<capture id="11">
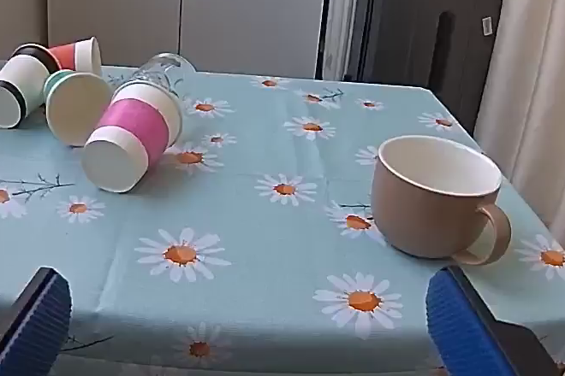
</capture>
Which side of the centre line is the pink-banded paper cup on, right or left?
Left
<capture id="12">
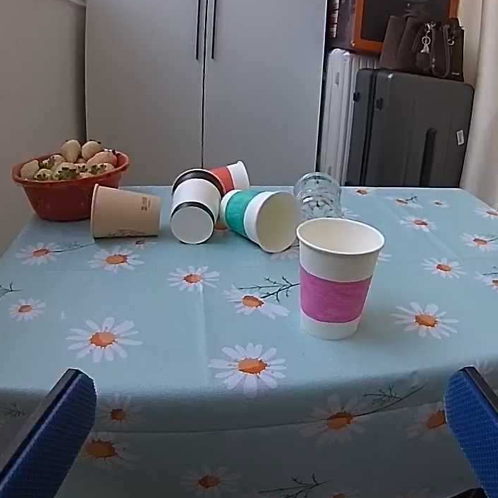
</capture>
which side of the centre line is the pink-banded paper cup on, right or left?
Right
